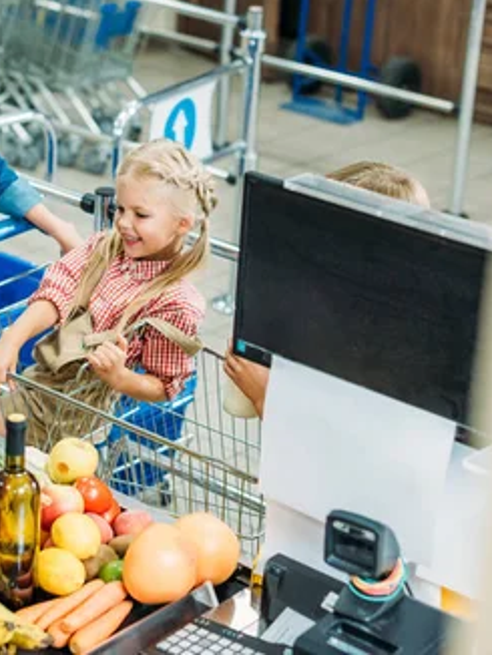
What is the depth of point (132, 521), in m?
2.283
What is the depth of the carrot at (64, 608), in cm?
206.2
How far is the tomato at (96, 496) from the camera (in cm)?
227.4
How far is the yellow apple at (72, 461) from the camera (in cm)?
231.4
